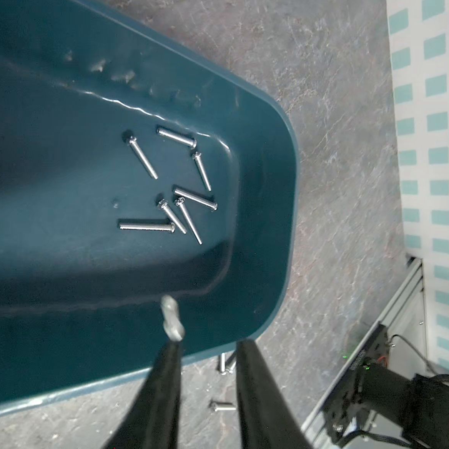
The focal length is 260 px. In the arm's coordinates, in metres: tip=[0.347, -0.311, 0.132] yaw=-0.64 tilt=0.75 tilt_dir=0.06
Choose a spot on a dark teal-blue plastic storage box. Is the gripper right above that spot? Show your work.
Dark teal-blue plastic storage box: at (272, 228)
Where the gripper would land: (115, 285)
Error right in the image ≈ 0.114 m
Error up in the image ≈ 0.036 m
Image right, in the arm's axes = (cos(yaw), sin(yaw)) = (cos(-0.64), sin(-0.64)) = (0.802, -0.597)
Image up, in the arm's axes = (-sin(yaw), cos(yaw)) = (0.597, 0.802)
Move = error right × image right + error up × image up = 0.114 × (0.802, -0.597) + 0.036 × (0.597, 0.802) = (0.113, -0.039) m
Target = tip + move = (0.347, -0.311) + (0.113, -0.039) = (0.460, -0.350) m
Length of the move = √(0.113² + (-0.039)²) = 0.120 m
Lined up (within 0.02 m)? 0.120 ≥ 0.02, so no
